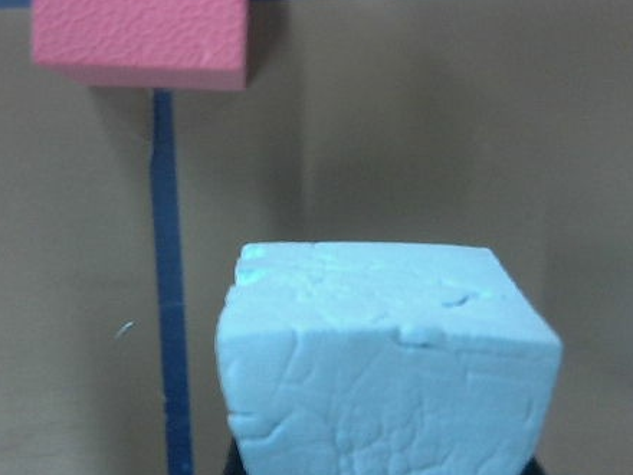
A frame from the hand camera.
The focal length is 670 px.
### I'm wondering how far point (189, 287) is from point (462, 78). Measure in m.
I get 0.135 meters.

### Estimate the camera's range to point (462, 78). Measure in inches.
Approximately 10.3 inches.

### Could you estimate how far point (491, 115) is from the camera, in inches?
Looks like 10.4 inches.

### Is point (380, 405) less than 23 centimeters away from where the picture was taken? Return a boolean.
True

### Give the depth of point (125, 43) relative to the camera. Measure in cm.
19.4 centimeters or so.

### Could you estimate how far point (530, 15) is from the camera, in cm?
26.1 centimeters or so.

